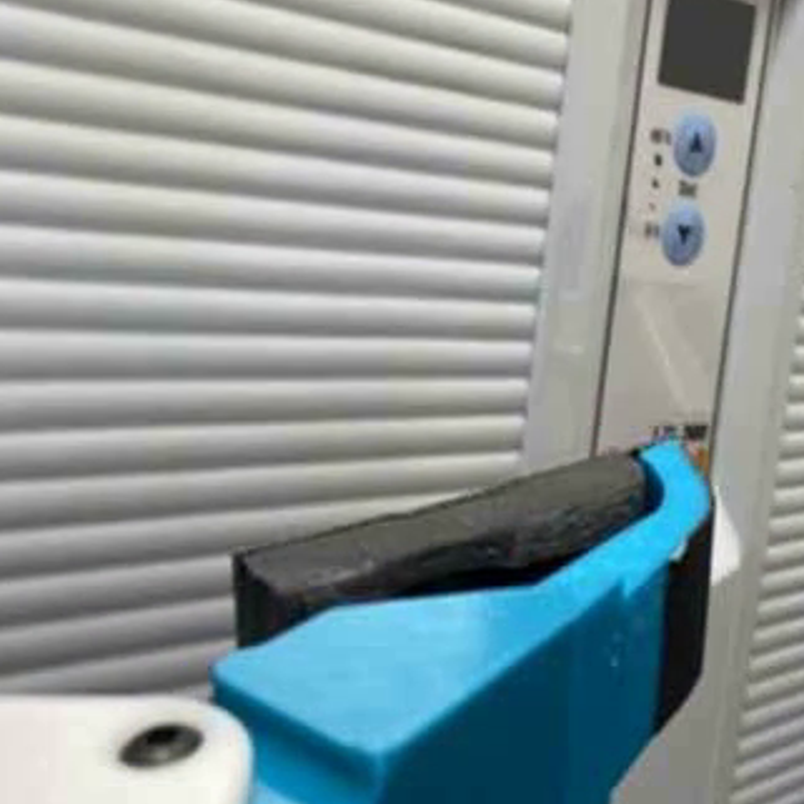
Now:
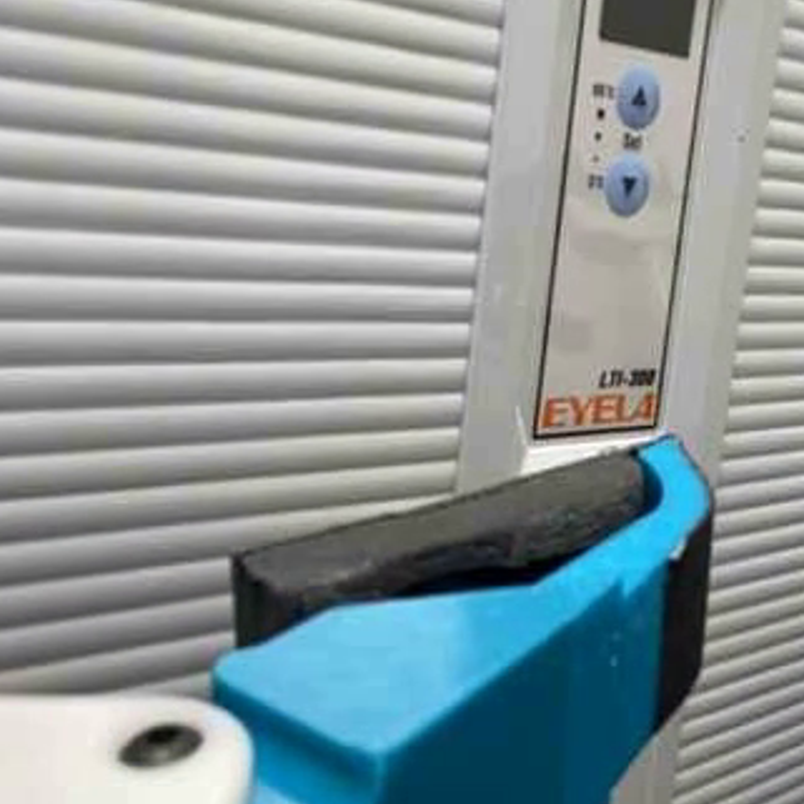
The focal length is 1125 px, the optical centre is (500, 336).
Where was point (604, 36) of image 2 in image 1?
[663, 80]
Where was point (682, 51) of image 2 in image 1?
[738, 96]
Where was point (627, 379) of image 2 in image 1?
[680, 433]
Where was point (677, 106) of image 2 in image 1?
[732, 152]
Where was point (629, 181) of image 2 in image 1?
[685, 230]
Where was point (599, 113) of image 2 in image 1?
[657, 160]
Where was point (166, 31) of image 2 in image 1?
[228, 73]
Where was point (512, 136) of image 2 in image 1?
[570, 183]
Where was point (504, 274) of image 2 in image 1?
[561, 326]
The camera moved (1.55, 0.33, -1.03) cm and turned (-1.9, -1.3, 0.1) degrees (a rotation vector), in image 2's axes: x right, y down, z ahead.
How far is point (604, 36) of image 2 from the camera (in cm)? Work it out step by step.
Match in image 1: (663, 80)
Lens distortion: small
Without the rotation = (663, 80) rotated by (1.9, 1.3, -0.1) degrees = (690, 39)
Shift in x = 690 - 604 = 86 px
Pixels from centre = 690 - 500 = 190 px
Depth = (focal length × move right - pixels from centre × move ahead) / shift = (1125 × 1.55 - 190 × (-1.03)) / 86 = (1743.75 - (-195.7)) / 86 = 1939.45 / 86 = 22.6 cm
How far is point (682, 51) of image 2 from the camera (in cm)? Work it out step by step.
Match in image 1: (738, 96)
Lens distortion: small
Without the rotation = (738, 96) rotated by (1.9, 1.3, -0.1) degrees = (766, 55)
Shift in x = 766 - 682 = 84 px
Pixels from centre = 766 - 500 = 266 px
Depth = (focal length × move right - pixels from centre × move ahead) / shift = (1125 × 1.55 - 266 × (-1.03)) / 84 = (1743.75 - (-273.98)) / 84 = 2017.73 / 84 = 24.0 cm
